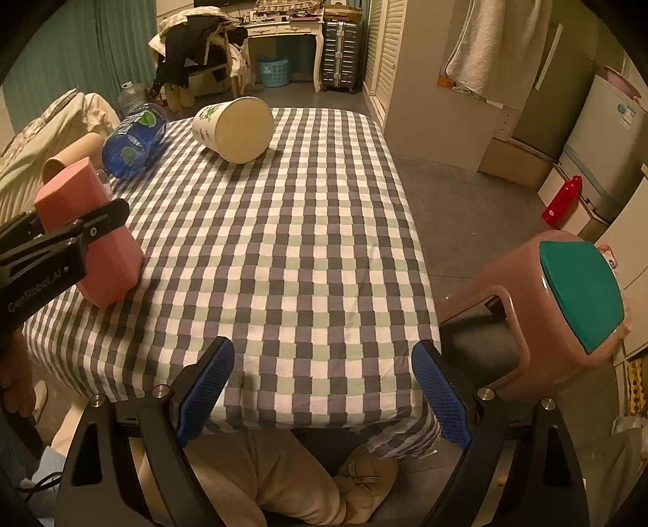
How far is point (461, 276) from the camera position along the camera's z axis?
2.687 ft

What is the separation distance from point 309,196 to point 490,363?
793 mm

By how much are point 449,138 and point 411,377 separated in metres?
1.35

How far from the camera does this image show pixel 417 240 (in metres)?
0.19

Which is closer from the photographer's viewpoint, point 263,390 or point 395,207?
point 263,390

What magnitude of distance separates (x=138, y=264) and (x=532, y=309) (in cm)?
44.7

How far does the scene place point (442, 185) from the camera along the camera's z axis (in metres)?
1.10

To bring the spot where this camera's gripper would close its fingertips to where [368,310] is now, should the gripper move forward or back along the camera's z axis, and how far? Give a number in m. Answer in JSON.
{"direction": "forward", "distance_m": 0.024}

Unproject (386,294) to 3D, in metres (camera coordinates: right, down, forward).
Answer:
(0.041, 0.015, 0.160)

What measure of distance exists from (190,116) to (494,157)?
86.85 inches

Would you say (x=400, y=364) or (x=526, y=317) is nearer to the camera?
(x=400, y=364)

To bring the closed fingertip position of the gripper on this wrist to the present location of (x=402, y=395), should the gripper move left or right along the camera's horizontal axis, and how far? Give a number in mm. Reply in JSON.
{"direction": "right", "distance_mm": 43}

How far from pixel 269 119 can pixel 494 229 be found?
3.756ft

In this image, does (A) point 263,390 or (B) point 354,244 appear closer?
(A) point 263,390

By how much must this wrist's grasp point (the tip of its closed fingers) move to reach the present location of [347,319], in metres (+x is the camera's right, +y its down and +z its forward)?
(0.013, -0.008, 0.020)

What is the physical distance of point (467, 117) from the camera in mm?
930

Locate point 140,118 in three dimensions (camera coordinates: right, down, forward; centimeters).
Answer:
(-22.6, -19.0, 20.2)

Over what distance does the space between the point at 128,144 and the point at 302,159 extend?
8.06 inches

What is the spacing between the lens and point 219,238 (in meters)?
0.18

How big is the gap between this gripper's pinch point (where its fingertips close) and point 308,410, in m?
0.04

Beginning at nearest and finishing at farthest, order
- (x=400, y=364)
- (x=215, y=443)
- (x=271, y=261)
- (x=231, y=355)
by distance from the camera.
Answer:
1. (x=231, y=355)
2. (x=400, y=364)
3. (x=271, y=261)
4. (x=215, y=443)

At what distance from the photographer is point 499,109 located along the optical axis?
32.89 inches

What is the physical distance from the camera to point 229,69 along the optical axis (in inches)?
49.09

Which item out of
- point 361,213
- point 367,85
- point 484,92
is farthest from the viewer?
point 367,85

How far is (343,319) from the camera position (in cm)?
14.9

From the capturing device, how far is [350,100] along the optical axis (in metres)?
1.71

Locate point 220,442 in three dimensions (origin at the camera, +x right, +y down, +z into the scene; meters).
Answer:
(-0.128, 0.209, 0.237)
